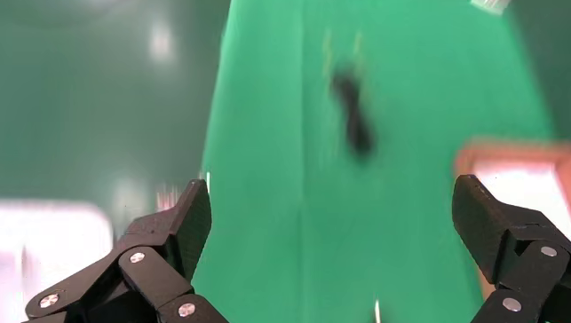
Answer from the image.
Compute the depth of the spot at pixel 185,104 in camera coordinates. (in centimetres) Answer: 62.4
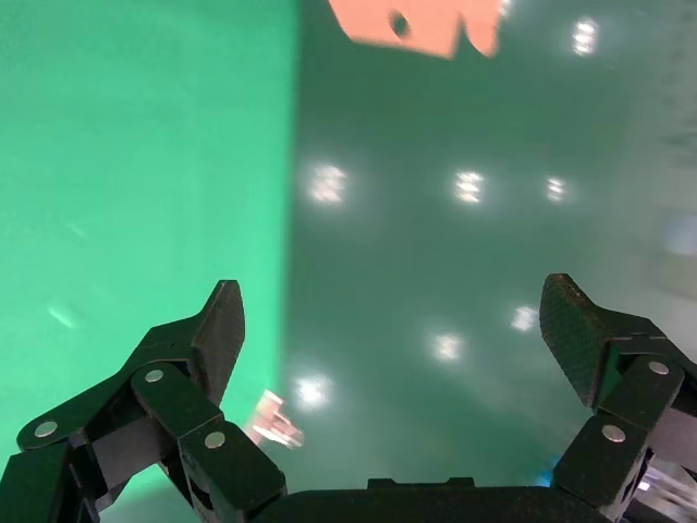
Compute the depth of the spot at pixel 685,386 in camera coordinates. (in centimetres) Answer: 9.9
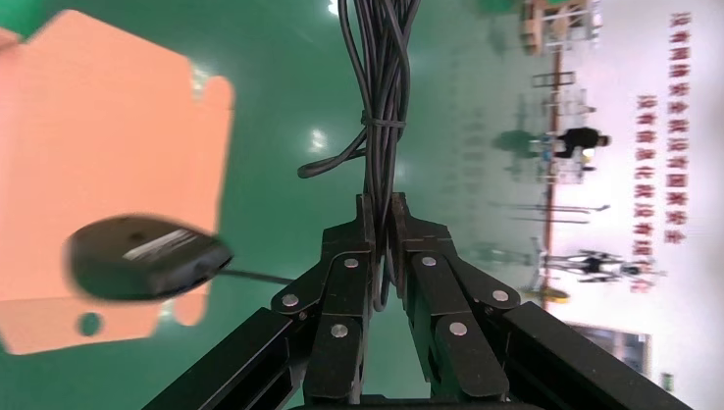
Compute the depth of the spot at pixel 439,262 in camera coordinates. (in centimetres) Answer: 11.4
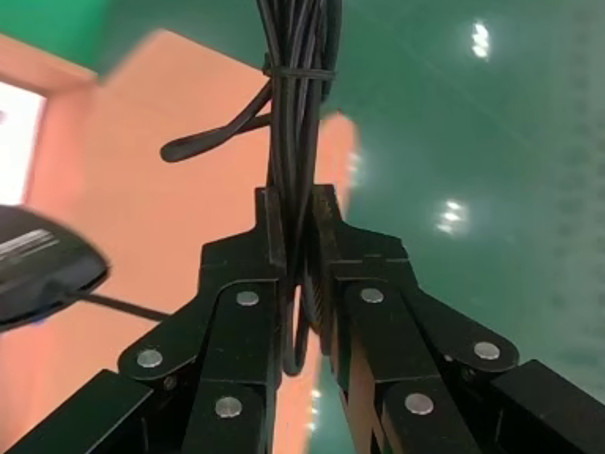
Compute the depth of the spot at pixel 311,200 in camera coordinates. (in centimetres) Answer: 14.9
